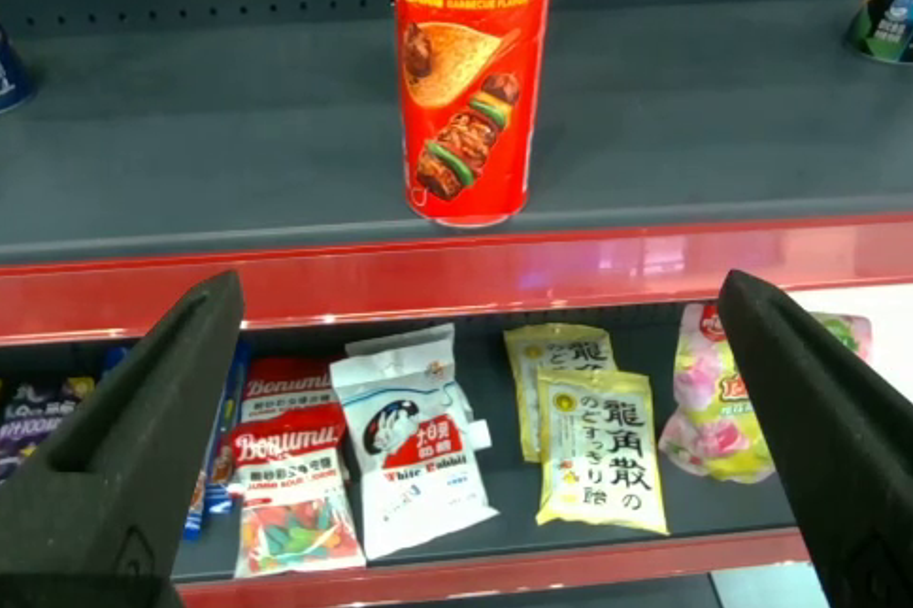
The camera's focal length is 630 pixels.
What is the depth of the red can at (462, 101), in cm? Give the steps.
True size ≈ 5.9 cm
Endpoints: (402, 101), (536, 101)
Apparent size = 536 - 402 = 134 px
Depth = focal length · true size / apparent size = 630 · 5.9 / 134 = 27.7 cm
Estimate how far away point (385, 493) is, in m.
0.65
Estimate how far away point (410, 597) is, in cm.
64.0
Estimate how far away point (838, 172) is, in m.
0.35
